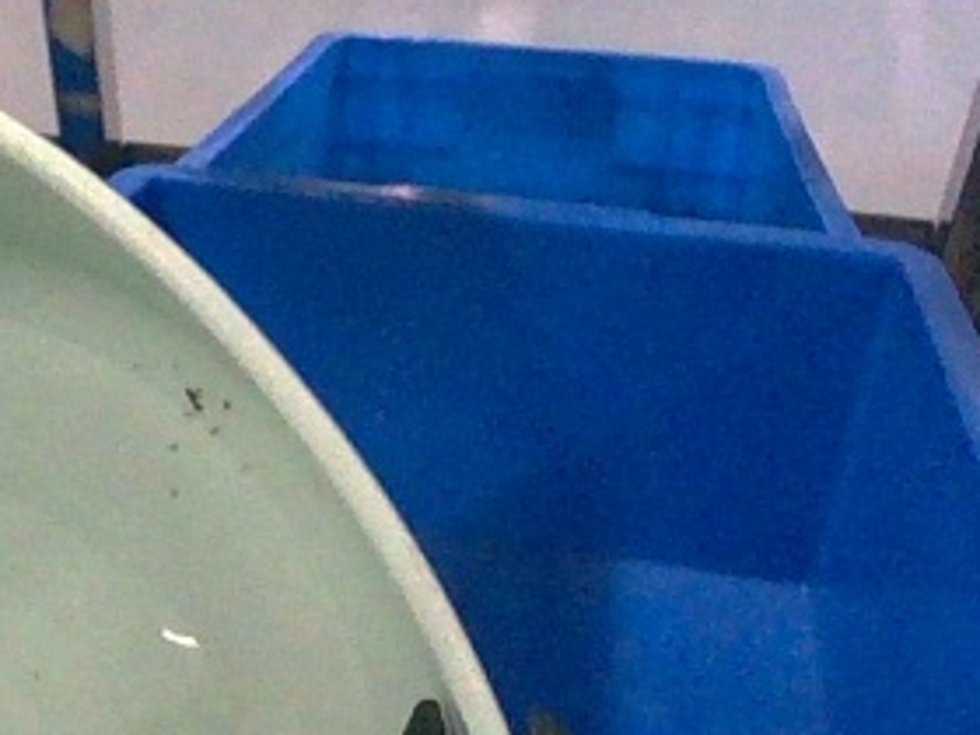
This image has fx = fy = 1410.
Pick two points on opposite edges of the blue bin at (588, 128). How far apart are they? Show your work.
Actual span ≈ 32.6 cm
Endpoints: (257, 95), (814, 151)
Span in pixels = √((814 − 257)² + (151 − 95)²) = 560 px
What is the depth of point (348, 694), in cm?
9.8
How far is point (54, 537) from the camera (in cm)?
11.2
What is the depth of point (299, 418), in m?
0.082
